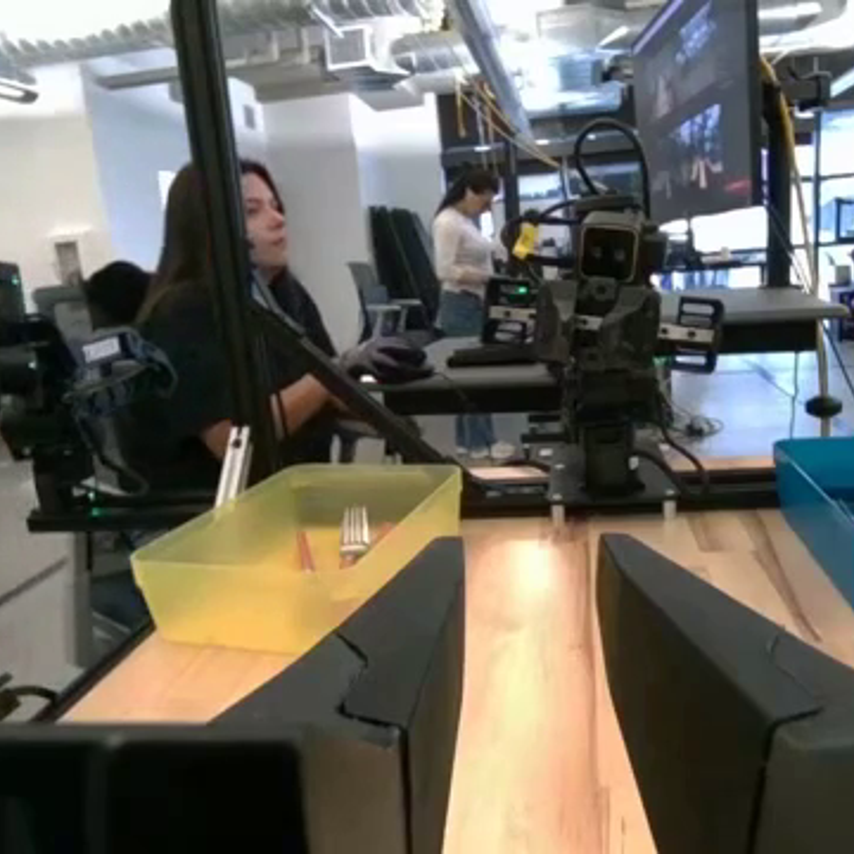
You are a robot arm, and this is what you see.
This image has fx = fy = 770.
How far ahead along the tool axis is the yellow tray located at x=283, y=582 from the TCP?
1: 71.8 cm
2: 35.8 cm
2
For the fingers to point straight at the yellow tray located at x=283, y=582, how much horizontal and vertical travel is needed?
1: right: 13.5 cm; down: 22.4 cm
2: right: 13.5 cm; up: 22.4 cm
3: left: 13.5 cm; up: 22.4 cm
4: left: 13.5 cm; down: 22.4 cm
4
